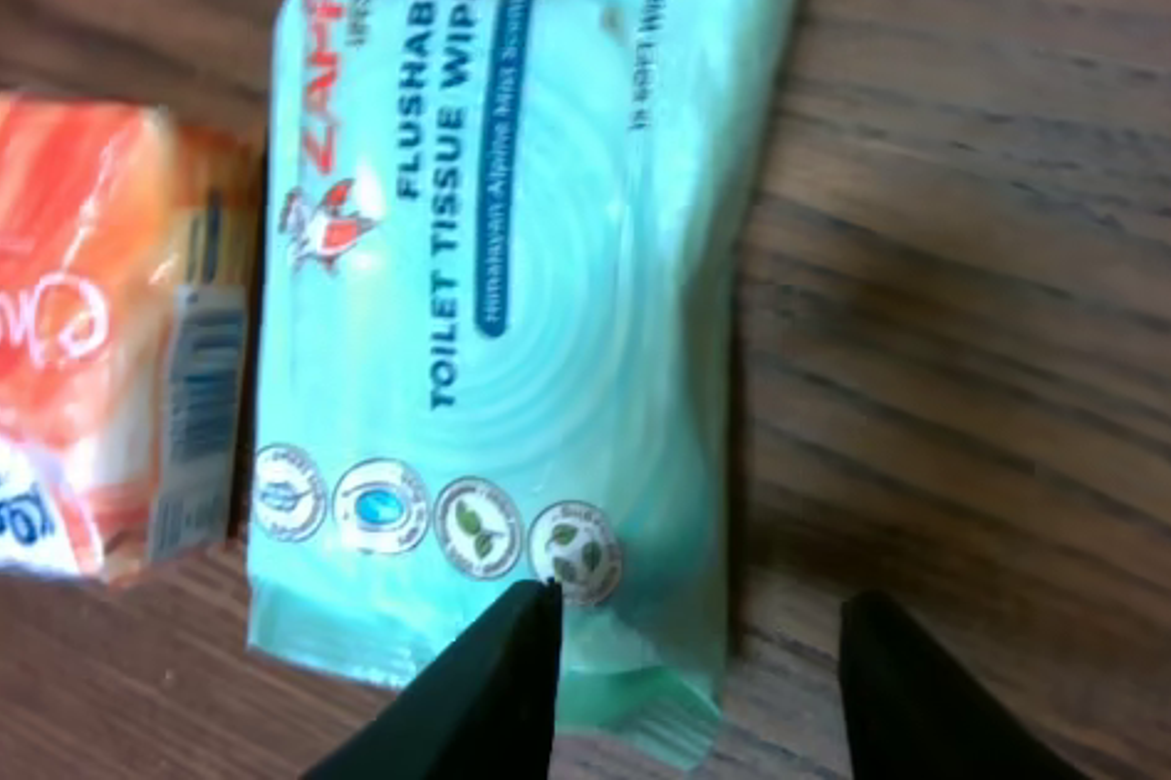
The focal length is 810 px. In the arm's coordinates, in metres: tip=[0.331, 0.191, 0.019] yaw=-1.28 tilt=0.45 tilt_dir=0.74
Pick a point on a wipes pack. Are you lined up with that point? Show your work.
Wipes pack: at (516, 261)
Spot straight below the gripper: (728, 581)
Error right in the picture ≈ -0.026 m
Error up in the picture ≈ 0.043 m
Picture right, in the arm's axes = (cos(yaw), sin(yaw)) = (cos(-1.28), sin(-1.28)) = (0.287, -0.958)
Picture up, in the arm's axes = (-sin(yaw), cos(yaw)) = (0.958, 0.287)
Move = error right * picture right + error up * picture up = -0.026 * (0.287, -0.958) + 0.043 * (0.958, 0.287) = (0.034, 0.037) m
Target = tip + move = (0.331, 0.191) + (0.034, 0.037) = (0.365, 0.228) m
Distance to move = sqrt(0.034^2 + 0.037^2) = 0.050 m
Lined up (within 0.02 m)? 0.050 >= 0.02, so no
